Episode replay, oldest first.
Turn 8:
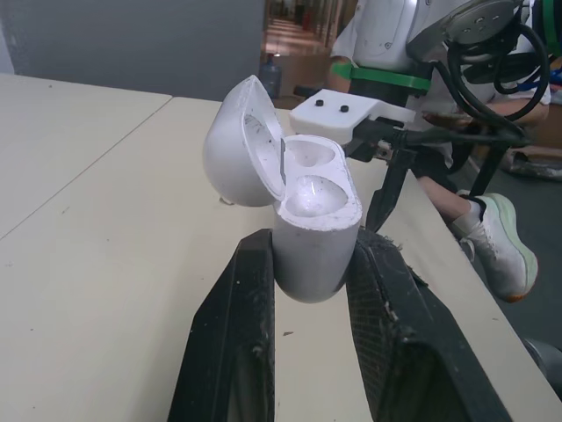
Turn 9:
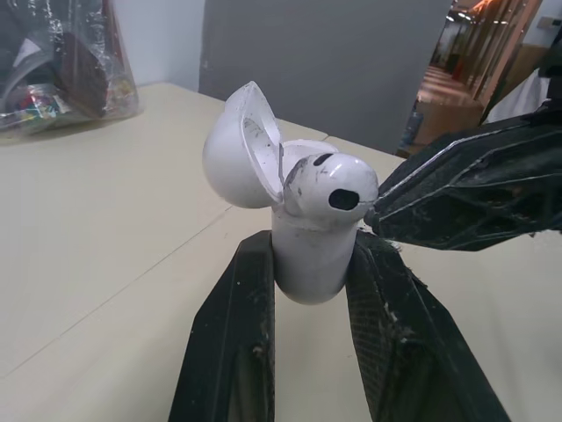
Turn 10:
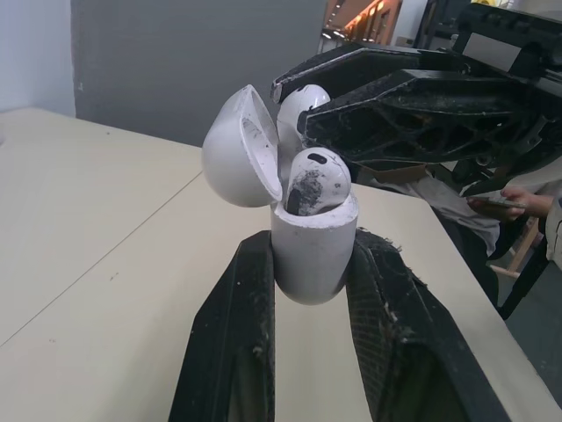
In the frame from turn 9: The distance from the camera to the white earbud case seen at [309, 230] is 0.071m.
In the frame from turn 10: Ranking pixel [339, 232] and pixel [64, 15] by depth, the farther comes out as pixel [64, 15].
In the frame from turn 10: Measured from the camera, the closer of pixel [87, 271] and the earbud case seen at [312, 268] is the earbud case seen at [312, 268].
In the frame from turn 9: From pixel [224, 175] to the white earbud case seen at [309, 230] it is 0.020m.
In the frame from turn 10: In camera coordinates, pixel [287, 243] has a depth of 0.077m.
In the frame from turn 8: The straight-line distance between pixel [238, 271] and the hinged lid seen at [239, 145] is 0.026m.
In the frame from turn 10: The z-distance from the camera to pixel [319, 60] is 0.108m.
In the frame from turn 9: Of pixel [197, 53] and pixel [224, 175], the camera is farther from pixel [197, 53].
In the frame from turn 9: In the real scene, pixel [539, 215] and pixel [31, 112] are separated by 0.521m, point to point.
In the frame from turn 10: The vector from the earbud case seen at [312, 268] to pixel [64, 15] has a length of 0.912m.
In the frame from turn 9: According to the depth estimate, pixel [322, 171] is 0.066m from the camera.
